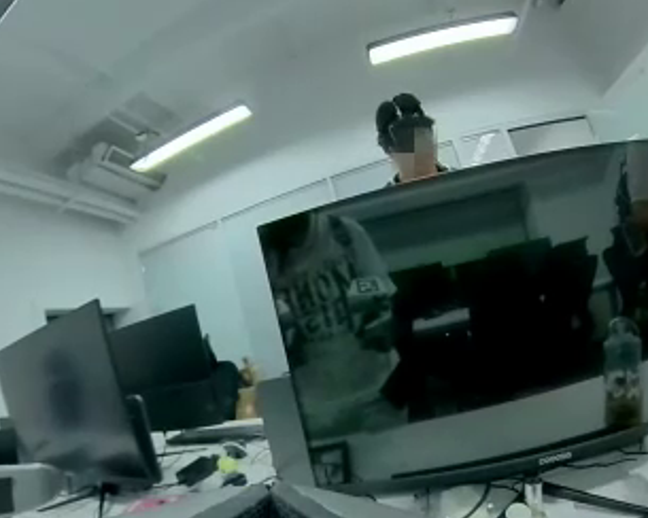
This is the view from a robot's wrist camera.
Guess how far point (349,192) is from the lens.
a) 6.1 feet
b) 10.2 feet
b) 10.2 feet
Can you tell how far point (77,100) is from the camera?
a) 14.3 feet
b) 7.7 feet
b) 7.7 feet
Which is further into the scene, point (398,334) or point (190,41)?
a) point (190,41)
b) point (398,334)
a) point (190,41)
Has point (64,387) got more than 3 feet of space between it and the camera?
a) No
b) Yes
a) No
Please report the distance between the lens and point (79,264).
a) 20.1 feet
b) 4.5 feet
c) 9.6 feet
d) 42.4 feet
c) 9.6 feet
